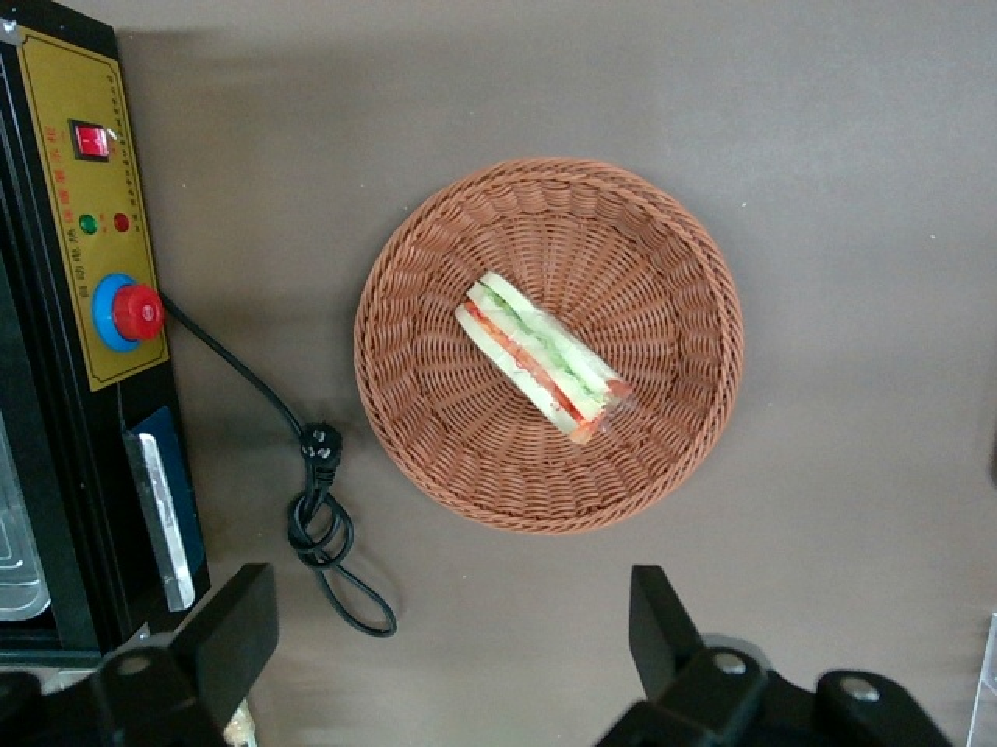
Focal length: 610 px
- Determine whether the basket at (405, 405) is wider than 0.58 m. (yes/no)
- no
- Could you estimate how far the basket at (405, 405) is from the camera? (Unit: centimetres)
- The depth is 50 cm.
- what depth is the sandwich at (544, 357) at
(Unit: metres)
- The sandwich at (544, 357) sits about 0.42 m away.
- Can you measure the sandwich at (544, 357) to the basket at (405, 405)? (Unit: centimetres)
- I'd say 14 cm.
